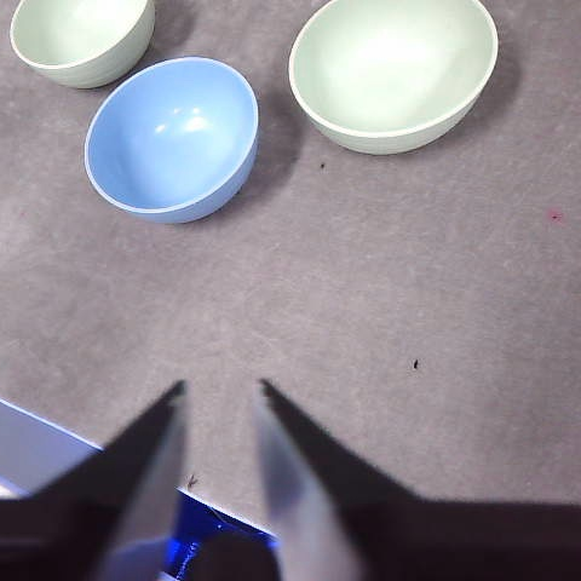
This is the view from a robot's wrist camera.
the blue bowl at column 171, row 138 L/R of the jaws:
Left
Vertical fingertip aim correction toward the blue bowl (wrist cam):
Up
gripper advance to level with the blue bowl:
36.2 centimetres
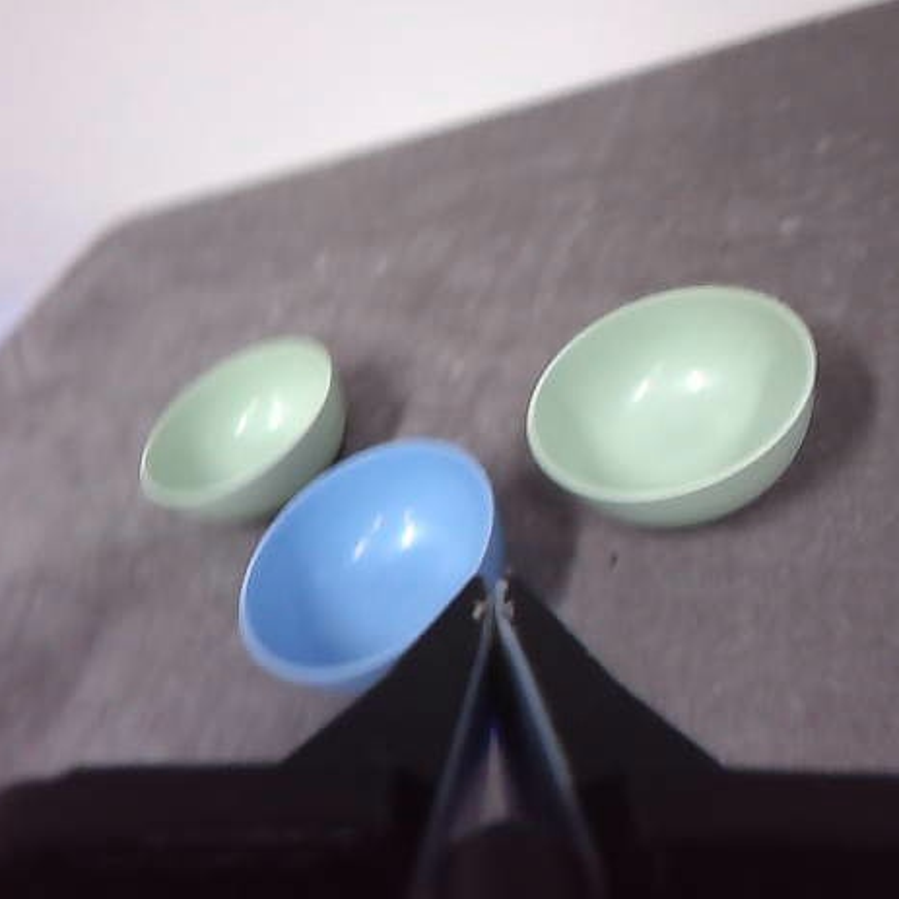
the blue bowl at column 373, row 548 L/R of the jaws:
Left
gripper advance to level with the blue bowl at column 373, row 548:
30.9 centimetres
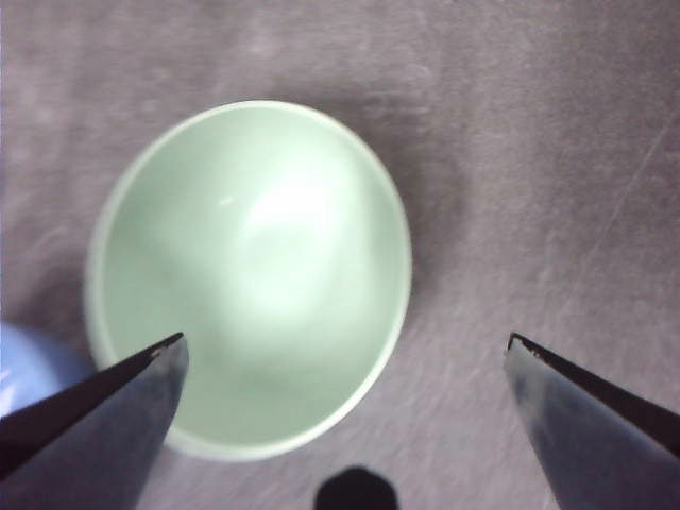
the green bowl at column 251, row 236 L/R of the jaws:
Left
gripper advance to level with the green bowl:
11.7 centimetres
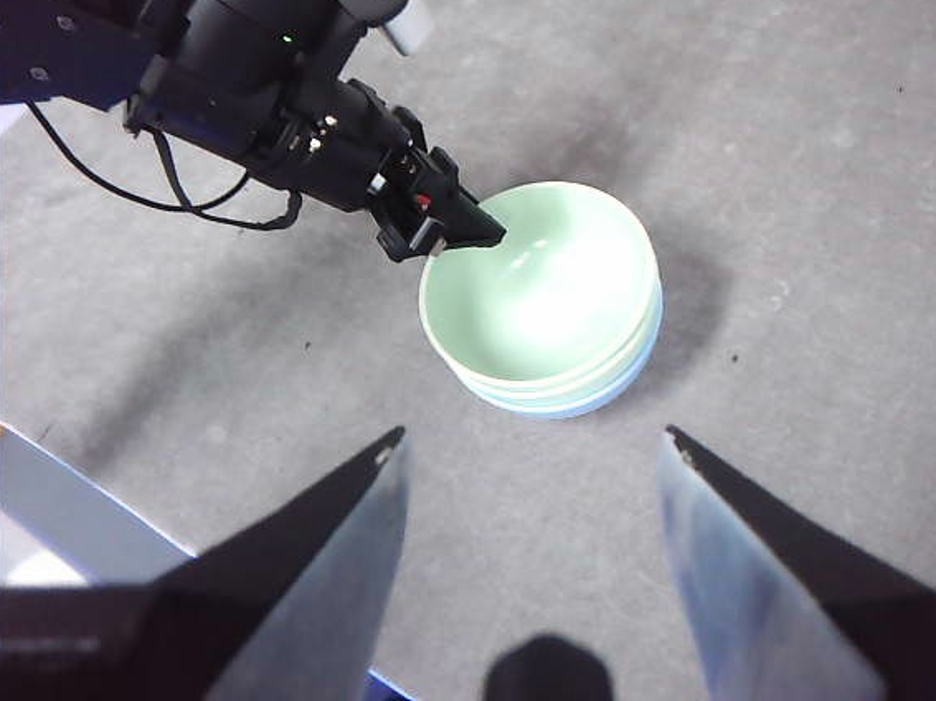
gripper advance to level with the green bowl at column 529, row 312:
31.7 centimetres
